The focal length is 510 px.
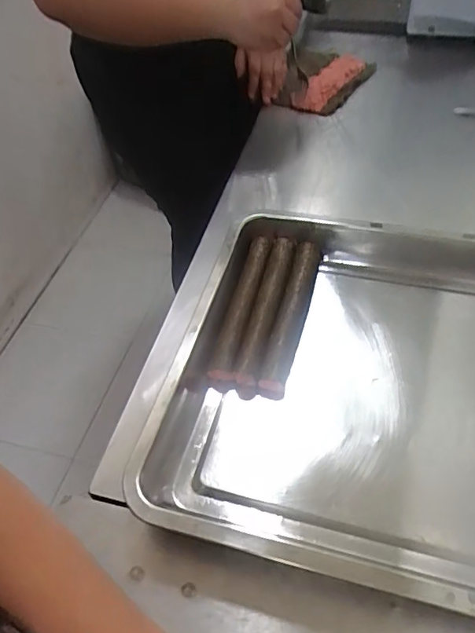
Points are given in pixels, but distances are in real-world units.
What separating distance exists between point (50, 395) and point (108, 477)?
45.69 inches

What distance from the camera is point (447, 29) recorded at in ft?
2.875

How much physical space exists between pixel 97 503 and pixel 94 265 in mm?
1344

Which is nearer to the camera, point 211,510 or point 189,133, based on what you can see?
point 211,510

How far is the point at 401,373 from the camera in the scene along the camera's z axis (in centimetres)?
52.7

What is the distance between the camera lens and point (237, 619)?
0.394 metres

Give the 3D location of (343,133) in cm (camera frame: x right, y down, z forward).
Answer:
(16.5, -28.5, 79.4)

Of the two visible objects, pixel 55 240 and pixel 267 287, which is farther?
pixel 55 240

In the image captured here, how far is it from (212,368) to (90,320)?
4.124 ft

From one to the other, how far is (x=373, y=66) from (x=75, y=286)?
1188 millimetres

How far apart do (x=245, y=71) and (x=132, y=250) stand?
933mm

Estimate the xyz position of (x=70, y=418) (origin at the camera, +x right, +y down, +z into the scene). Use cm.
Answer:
(-48.9, 29.8, 148.7)

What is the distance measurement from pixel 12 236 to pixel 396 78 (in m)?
1.220

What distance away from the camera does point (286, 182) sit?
28.08 inches

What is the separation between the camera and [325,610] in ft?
1.300

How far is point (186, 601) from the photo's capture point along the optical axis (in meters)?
0.409

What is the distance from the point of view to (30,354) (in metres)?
1.611

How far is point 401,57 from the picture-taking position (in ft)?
2.866

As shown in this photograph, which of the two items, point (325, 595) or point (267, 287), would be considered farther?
point (267, 287)

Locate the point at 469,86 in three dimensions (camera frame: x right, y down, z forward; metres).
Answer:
(0.387, -0.383, 0.847)

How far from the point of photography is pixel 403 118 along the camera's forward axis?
0.826m

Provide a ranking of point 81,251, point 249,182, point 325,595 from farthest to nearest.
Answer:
point 81,251, point 249,182, point 325,595

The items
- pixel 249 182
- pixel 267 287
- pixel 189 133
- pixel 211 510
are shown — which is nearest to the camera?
pixel 211 510
